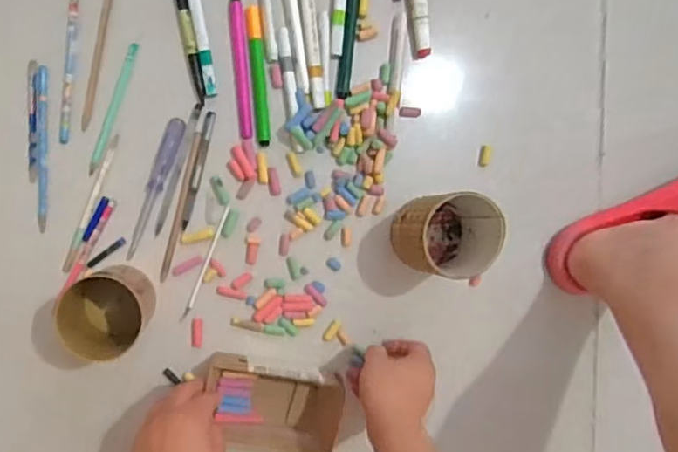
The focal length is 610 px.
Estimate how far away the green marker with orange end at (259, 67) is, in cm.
61.9
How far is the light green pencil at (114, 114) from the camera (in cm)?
61.4
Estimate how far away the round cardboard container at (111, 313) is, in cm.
57.7
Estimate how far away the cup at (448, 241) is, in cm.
59.3
